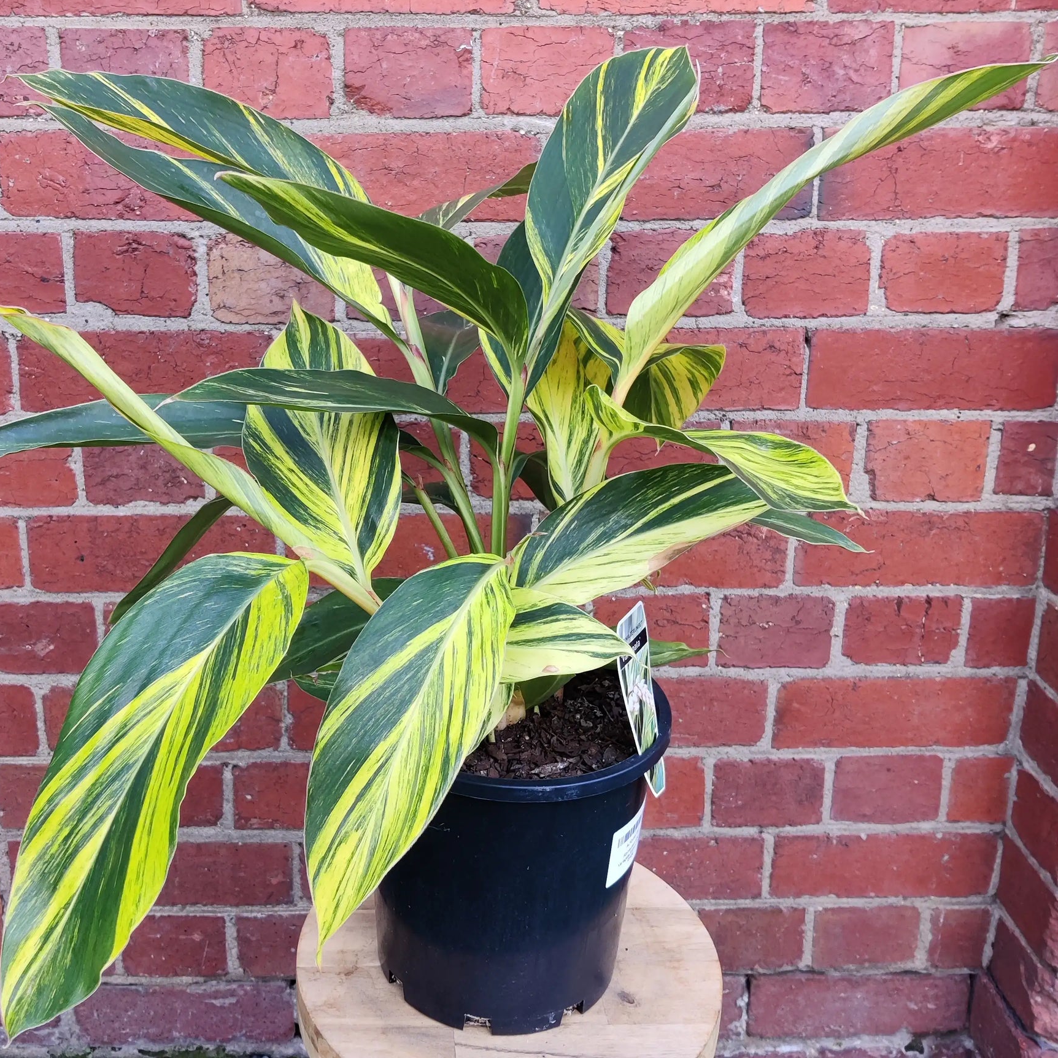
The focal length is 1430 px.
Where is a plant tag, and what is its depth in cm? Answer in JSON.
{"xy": [639, 690], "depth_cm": 103.4}
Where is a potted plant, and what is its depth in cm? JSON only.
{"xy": [345, 519], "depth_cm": 100.0}
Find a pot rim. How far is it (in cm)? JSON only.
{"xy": [579, 782], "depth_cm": 97.7}
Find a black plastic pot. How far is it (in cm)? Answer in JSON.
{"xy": [515, 896], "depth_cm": 101.6}
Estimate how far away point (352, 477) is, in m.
1.02
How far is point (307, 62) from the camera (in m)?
1.26
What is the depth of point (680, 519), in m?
0.97
